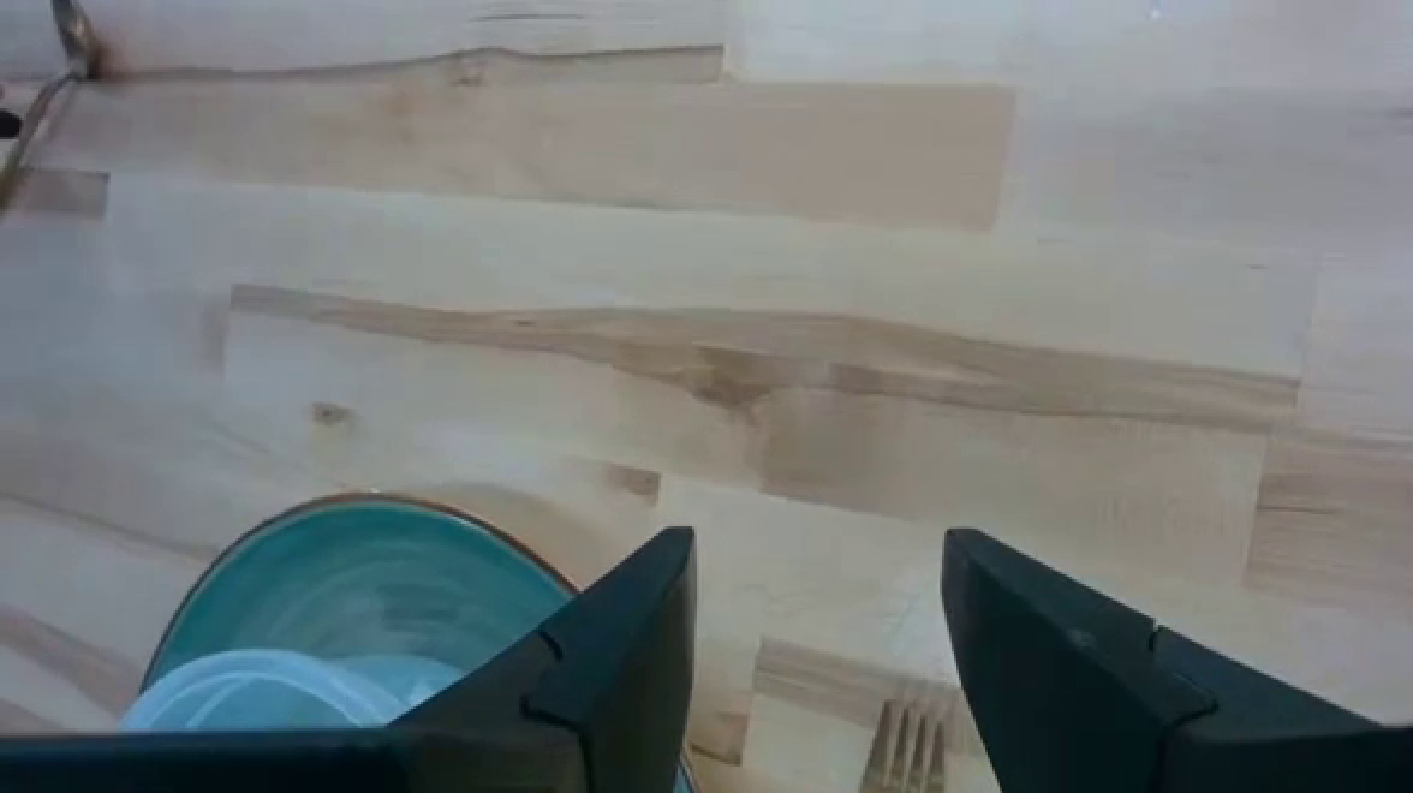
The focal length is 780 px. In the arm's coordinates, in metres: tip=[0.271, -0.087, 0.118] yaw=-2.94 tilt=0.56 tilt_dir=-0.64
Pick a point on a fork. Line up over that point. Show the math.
Fork: at (899, 779)
Where the gripper would land: (970, 514)
Offset right in the image ≈ -0.021 m
Offset up in the image ≈ -0.078 m
Image right, in the arm's axes = (cos(yaw), sin(yaw)) = (cos(-2.94), sin(-2.94)) = (-0.980, -0.200)
Image up, in the arm's axes = (-sin(yaw), cos(yaw)) = (0.200, -0.980)
Move = offset right × image right + offset up × image up = -0.021 × (-0.980, -0.200) + (-0.078) × (0.200, -0.980) = (0.005, 0.081) m
New position = tip + move = (0.271, -0.087) + (0.005, 0.081) = (0.276, -0.006) m
Distance to move = √(0.005² + 0.081²) = 0.081 m
Lined up before moving (within 0.02 m)? 0.081 ≥ 0.02, so no
